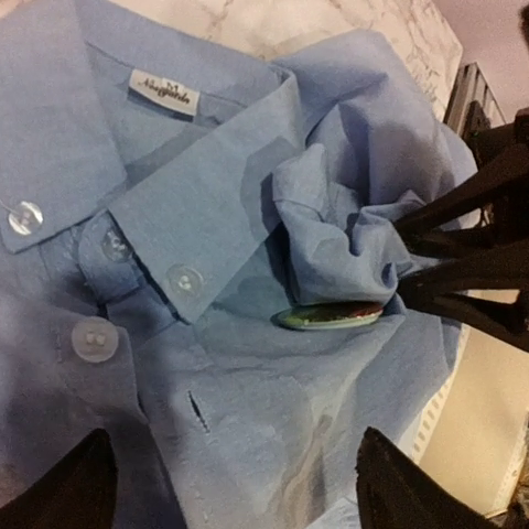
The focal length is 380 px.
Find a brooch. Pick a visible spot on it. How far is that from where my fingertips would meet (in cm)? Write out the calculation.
Where the fingertips would meet: pixel (236, 454), depth ≈ 9.3 cm
Brooch: pixel (330, 317), depth ≈ 13.2 cm
Forward = object depth - fingertip depth = 13.2 - 9.3 = 3.9 cm
Right of the fingertips ≈ 3.4 cm
Down from the fingertips ≈ -3.1 cm
Straight-line distance = sqrt(forward^2 + right^2 + down^2) = sqrt(3.9^2 + 3.4^2 + (-3.1)^2) = 6.0 cm
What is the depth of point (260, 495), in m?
0.087
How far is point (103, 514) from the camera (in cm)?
8.1
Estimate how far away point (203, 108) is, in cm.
16.1
